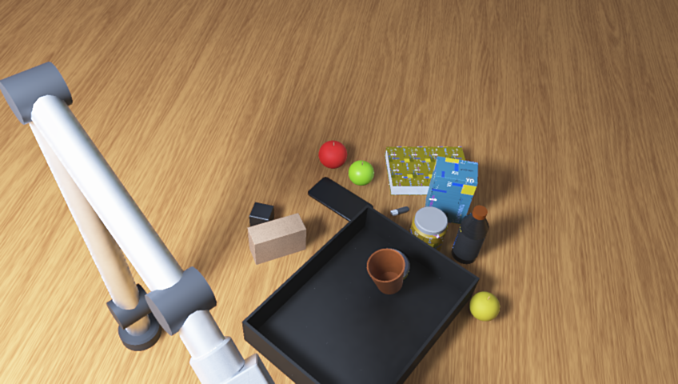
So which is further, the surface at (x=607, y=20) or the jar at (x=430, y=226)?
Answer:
the surface at (x=607, y=20)
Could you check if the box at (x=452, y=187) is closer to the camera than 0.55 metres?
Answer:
no
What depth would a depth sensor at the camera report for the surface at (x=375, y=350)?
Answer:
approximately 1.20 metres
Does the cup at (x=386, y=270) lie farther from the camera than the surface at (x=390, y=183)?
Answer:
no
